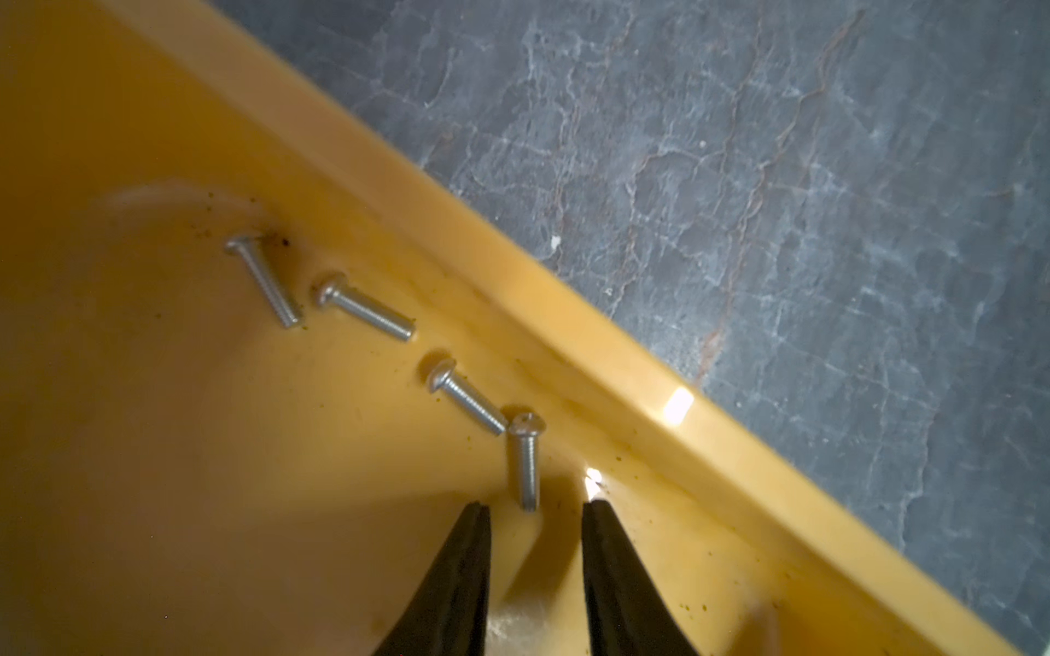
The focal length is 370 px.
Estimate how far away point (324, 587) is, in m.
0.09
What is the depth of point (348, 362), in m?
0.09
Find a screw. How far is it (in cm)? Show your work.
Location: (443, 379)
Opposite edges: (435, 367), (493, 434)
Size in pixels = sqrt((493 - 435)**2 + (434 - 367)**2) = 89 px
Actual size ~ 2.3 cm
Depth = focal length * actual size / size in pixels = 370 * 2.3 / 89 = 9.6 cm
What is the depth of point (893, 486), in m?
0.12
